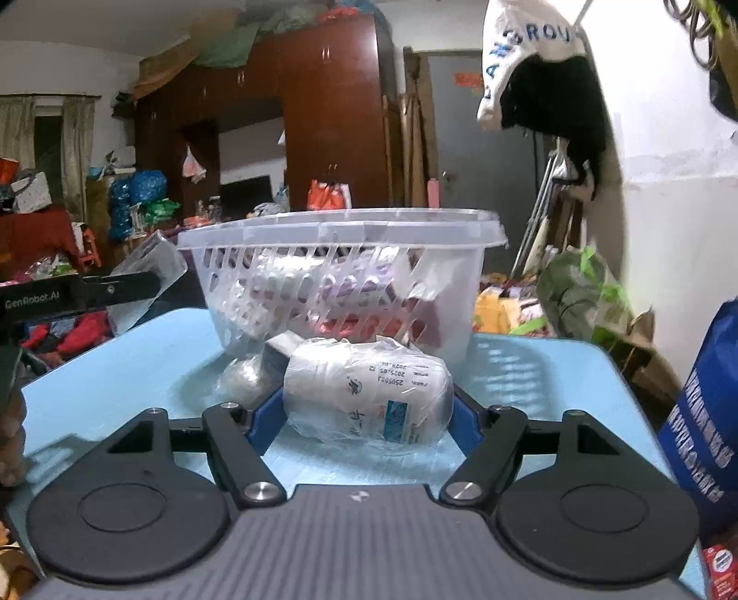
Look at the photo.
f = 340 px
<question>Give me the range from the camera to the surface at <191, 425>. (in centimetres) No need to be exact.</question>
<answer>8 centimetres</answer>
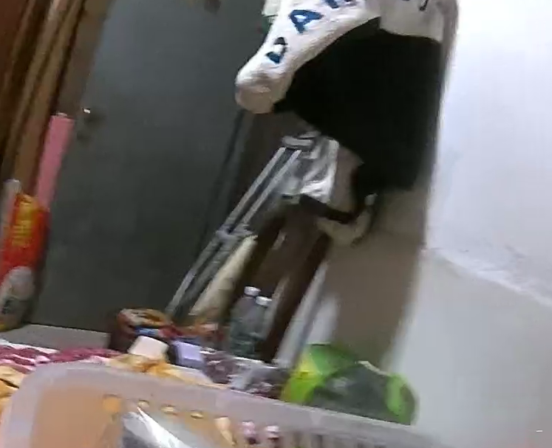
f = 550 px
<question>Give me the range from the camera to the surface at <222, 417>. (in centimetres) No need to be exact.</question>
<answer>29 centimetres</answer>
